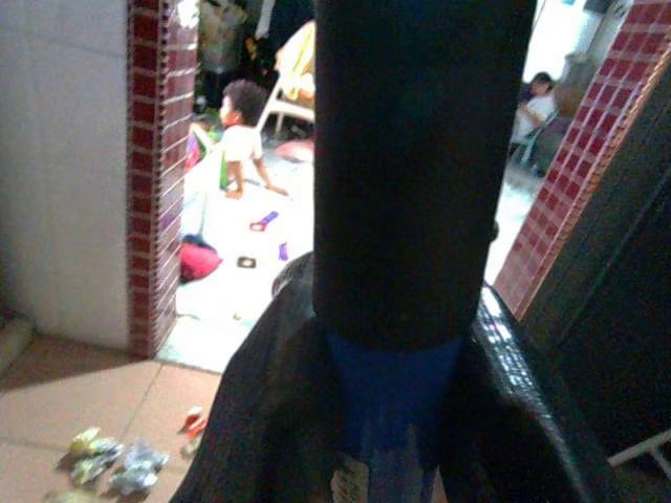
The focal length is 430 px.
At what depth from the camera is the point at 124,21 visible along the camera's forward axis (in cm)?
71.5

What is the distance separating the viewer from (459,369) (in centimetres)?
6.4

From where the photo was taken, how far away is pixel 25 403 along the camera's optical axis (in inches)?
34.75

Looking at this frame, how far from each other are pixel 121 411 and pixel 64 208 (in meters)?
0.447

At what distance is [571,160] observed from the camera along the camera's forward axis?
92.3 cm

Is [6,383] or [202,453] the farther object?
[6,383]

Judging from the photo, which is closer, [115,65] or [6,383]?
[115,65]

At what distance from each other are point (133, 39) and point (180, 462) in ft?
2.626

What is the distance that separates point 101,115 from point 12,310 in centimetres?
52.9

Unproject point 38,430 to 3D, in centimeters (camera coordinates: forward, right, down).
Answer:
(84.7, -59.7, 36.5)

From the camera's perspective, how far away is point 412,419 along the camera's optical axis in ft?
0.212

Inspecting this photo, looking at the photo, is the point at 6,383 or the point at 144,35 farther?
the point at 6,383

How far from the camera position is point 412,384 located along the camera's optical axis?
0.061 metres

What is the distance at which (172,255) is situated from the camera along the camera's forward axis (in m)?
1.016

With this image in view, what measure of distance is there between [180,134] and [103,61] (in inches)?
7.36

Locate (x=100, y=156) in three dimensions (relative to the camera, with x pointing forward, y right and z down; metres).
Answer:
(0.825, -0.463, -0.175)

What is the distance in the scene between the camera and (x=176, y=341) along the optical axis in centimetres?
111.7

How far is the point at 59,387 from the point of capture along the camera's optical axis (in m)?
0.928

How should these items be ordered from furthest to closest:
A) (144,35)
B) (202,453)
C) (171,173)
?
(171,173), (144,35), (202,453)

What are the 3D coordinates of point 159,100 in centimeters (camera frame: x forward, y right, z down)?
(76.6, -32.2, -26.5)

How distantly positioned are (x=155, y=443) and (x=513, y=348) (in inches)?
38.85

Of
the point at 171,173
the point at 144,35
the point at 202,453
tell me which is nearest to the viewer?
the point at 202,453

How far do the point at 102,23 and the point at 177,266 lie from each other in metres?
0.560
